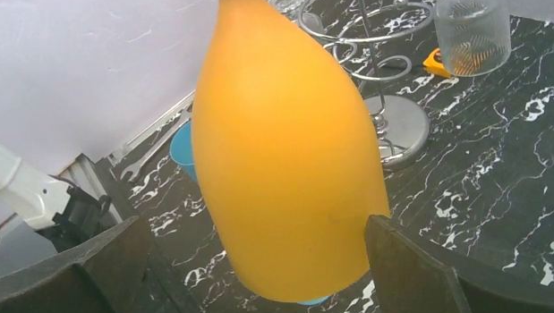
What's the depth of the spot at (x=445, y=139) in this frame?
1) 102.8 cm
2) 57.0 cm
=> 2
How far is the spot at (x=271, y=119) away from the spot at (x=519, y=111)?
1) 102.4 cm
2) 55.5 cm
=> 2
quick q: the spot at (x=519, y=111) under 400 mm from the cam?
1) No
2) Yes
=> 1
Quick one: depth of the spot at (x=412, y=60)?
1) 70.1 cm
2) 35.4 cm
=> 1
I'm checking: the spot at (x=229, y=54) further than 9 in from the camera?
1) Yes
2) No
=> 2
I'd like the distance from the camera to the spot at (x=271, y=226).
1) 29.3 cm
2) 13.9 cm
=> 2
